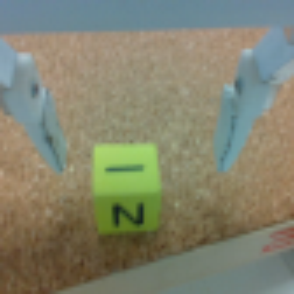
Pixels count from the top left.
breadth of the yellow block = 3.2cm
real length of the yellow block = 4.9cm
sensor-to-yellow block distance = 18.6cm
